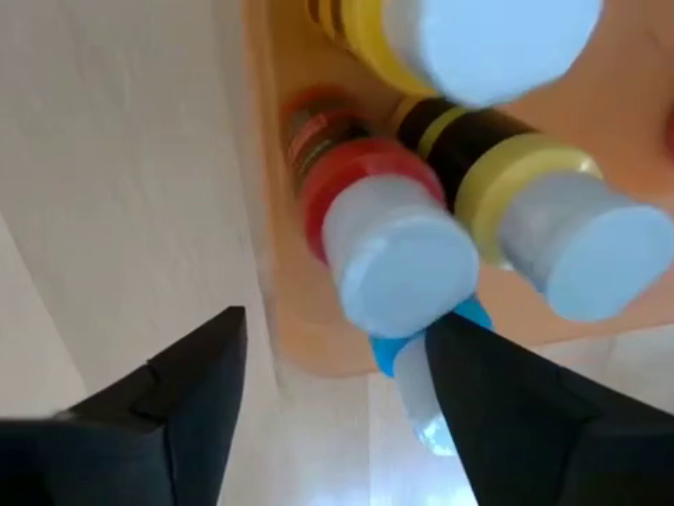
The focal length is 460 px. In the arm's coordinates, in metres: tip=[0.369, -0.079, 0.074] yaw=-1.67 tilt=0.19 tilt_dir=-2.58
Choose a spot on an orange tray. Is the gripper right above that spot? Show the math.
Orange tray: pixel (660, 37)
Going straight down, the gripper lands at: (300, 191)
Gap right in the image ≈ 0.135 m
Gap up in the image ≈ 0.057 m
Image right, in the arm's axes = (cos(yaw), sin(yaw)) = (cos(-1.67), sin(-1.67)) = (-0.099, -0.995)
Image up, in the arm's axes = (-sin(yaw), cos(yaw)) = (0.995, -0.099)
Move = gap right * image right + gap up * image up = 0.135 * (-0.099, -0.995) + 0.057 * (0.995, -0.099) = (0.043, -0.140) m
New position = tip + move = (0.369, -0.079) + (0.043, -0.140) = (0.412, -0.219) m
Distance to move = sqrt(0.043^2 + (-0.140)^2) = 0.146 m
Lined up (within 0.02 m)? 0.146 >= 0.02, so no
